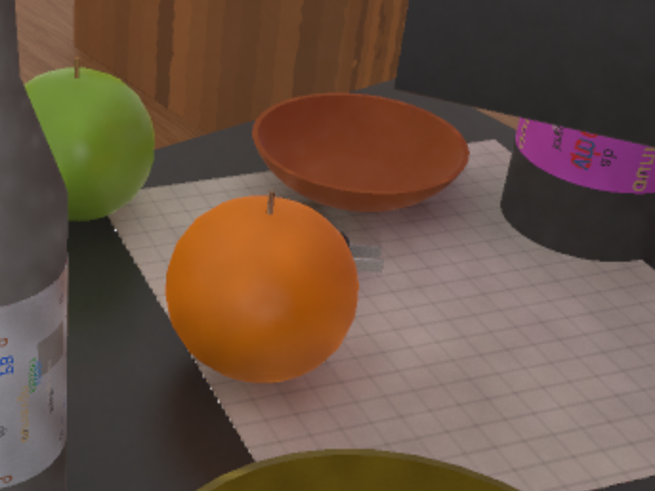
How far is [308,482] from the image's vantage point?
405 millimetres

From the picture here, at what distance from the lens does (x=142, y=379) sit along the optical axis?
517mm

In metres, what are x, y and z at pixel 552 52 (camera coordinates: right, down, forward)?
(0.071, -0.062, 0.410)

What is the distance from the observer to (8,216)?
1.131 feet

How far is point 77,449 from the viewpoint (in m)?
0.474

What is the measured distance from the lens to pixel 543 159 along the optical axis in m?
0.631

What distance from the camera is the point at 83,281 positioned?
573mm

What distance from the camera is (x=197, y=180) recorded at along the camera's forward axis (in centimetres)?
66.8

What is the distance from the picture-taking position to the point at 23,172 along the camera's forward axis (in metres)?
0.347

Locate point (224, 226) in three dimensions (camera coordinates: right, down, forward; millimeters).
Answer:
(-42, -8, 492)

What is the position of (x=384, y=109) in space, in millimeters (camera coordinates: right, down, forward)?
(32, -78, 712)

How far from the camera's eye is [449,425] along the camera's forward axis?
20.37 inches
